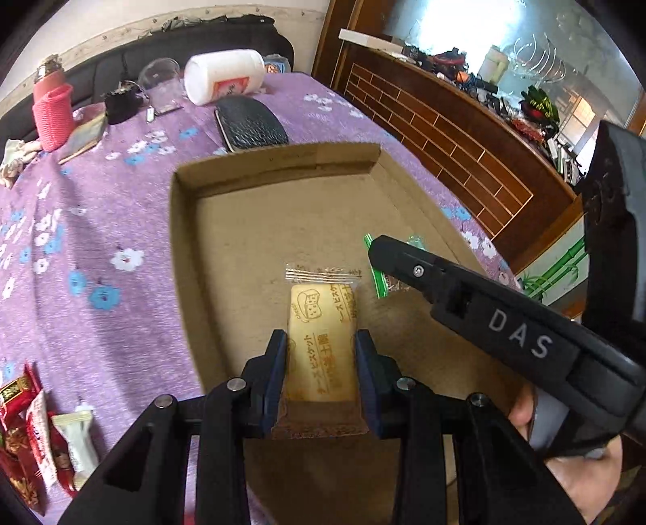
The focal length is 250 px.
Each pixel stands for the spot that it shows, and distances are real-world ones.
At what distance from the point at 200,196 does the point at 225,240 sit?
0.171 ft

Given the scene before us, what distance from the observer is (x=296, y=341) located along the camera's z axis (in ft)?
0.382

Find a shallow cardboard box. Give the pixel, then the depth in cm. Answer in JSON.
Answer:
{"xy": [279, 170], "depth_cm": 20.7}

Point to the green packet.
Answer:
[378,279]

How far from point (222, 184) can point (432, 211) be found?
188mm

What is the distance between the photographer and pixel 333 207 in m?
0.219

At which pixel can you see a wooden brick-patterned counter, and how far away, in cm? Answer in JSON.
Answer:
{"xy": [444, 133], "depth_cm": 67.2}

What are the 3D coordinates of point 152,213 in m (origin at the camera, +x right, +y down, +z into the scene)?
(-0.145, -0.051, 0.173)

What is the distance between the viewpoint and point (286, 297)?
0.538 feet

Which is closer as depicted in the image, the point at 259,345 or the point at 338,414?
the point at 338,414

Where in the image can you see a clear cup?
[160, 77]

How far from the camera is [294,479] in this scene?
0.340 feet

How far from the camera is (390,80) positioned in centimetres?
74.7

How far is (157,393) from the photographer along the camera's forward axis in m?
0.108

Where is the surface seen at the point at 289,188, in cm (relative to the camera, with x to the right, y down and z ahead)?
(-2.9, -7.7, 21.9)

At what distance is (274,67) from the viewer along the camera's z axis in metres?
0.775

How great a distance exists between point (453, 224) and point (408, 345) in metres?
0.113

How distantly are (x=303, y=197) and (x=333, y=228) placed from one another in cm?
4.2

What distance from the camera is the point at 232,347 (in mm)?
139

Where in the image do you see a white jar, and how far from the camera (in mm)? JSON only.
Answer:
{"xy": [224, 75], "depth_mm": 251}

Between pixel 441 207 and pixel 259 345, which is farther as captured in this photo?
pixel 441 207

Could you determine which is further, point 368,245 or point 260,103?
point 260,103

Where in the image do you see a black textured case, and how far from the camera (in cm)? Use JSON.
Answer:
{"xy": [250, 125], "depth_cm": 21.4}
